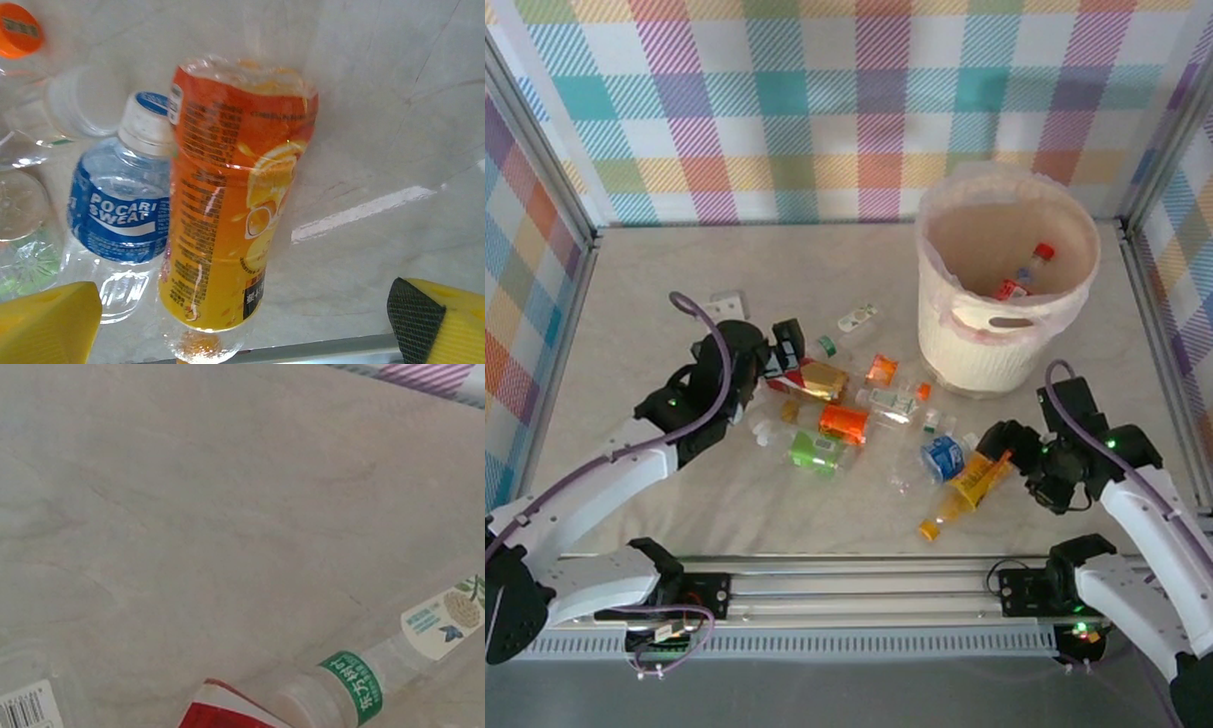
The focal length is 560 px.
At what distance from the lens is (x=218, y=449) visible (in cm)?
42.7

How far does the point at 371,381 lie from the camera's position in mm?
526

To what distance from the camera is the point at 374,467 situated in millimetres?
457

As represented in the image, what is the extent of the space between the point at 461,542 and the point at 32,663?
12.67 inches

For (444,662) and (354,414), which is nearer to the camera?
(444,662)

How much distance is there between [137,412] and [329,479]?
0.516 ft

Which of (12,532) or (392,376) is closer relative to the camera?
(12,532)

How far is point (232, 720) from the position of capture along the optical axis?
9.66 inches

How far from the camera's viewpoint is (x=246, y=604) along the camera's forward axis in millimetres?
356

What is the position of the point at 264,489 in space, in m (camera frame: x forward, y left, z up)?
(0.414, -0.017, 0.042)

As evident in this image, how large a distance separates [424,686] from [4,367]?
0.378 m

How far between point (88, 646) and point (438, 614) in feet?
0.657

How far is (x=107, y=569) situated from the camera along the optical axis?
0.348 meters

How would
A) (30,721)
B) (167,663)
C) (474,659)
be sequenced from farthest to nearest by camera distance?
1. (474,659)
2. (167,663)
3. (30,721)

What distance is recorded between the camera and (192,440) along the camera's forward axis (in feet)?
1.394

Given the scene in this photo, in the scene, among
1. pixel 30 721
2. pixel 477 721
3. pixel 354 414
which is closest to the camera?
pixel 30 721

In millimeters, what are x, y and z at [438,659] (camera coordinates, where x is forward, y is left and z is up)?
(298, -107, -62)

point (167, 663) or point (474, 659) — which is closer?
point (167, 663)

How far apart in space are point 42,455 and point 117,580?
0.362 ft

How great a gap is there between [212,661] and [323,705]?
3.07 inches

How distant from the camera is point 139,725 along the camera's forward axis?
0.981ft

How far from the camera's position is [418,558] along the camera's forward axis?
1.350ft

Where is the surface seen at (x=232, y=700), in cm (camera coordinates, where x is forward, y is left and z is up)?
(25.3, 0.4, -7.0)
